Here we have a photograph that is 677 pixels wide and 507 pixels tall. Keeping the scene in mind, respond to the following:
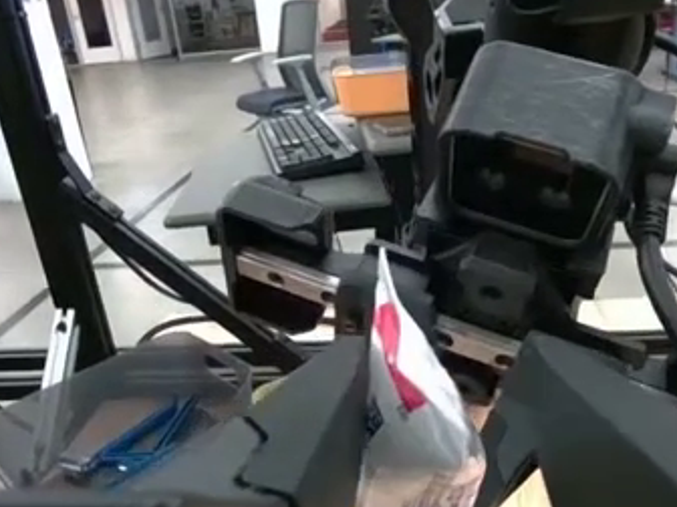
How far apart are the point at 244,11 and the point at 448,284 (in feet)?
18.611

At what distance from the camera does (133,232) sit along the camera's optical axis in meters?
0.641

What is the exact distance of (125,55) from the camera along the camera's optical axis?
5.673 metres

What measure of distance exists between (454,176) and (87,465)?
1.629 feet

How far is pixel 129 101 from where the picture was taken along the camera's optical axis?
5.300 m

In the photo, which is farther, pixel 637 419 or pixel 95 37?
pixel 95 37

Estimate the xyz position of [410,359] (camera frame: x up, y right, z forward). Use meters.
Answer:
(-0.017, 0.011, 0.102)

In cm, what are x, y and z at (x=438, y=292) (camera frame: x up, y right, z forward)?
(-1.2, 3.1, 20.3)

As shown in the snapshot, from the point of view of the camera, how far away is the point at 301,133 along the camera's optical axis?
1346mm

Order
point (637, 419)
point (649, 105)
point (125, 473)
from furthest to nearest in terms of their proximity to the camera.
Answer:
point (125, 473)
point (649, 105)
point (637, 419)

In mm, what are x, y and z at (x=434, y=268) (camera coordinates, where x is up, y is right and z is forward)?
(-5, 30, 200)

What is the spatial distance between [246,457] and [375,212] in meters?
0.966

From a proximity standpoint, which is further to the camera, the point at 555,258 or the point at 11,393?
the point at 11,393

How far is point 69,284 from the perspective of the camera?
65.6 centimetres

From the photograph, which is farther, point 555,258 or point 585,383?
point 555,258

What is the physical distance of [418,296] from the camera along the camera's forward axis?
0.605 feet

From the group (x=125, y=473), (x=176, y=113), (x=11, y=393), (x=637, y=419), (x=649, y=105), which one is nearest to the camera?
(x=637, y=419)

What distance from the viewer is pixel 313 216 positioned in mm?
202

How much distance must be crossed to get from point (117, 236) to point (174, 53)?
18.083 ft

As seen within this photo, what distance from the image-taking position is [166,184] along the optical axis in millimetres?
3843

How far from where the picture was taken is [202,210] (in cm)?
104.1

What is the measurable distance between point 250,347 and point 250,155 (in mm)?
714

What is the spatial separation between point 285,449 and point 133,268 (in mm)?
612
